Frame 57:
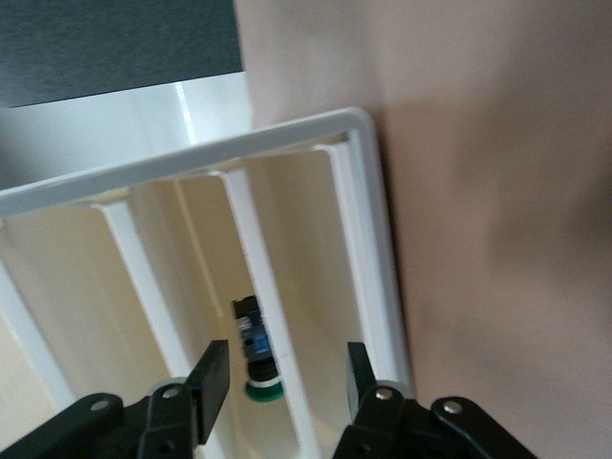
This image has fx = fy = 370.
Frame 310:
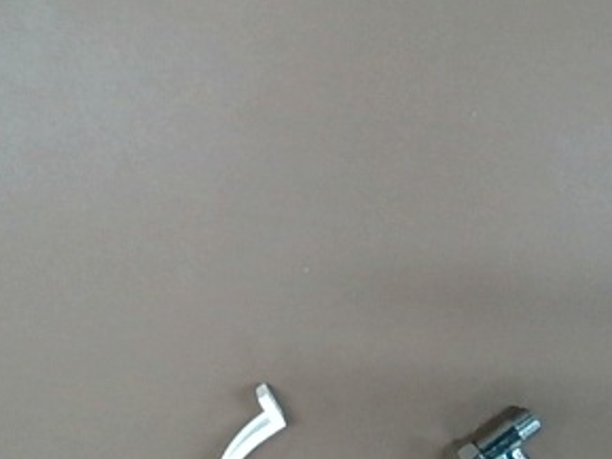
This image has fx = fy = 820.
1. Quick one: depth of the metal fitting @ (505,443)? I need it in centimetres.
About 55.1 centimetres.
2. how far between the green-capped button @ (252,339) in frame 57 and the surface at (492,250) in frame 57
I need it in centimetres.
I'd say 18.2 centimetres.
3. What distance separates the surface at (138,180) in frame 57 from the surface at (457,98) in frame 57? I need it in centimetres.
Best guess: 16.3 centimetres.
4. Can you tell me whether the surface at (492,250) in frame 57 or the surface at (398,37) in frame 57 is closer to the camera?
Going with the surface at (492,250) in frame 57.
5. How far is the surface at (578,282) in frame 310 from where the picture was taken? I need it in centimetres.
About 56.6 centimetres.
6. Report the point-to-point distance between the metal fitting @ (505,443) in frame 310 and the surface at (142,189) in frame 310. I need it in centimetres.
It comes to 29.7 centimetres.
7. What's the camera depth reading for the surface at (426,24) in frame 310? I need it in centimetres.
That's 54.9 centimetres.
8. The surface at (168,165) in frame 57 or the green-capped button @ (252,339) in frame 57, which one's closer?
It's the surface at (168,165) in frame 57.
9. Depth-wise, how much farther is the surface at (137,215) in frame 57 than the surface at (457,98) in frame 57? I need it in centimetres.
Roughly 5.5 centimetres.
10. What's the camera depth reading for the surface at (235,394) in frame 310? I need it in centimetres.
The surface at (235,394) in frame 310 sits about 55.9 centimetres away.
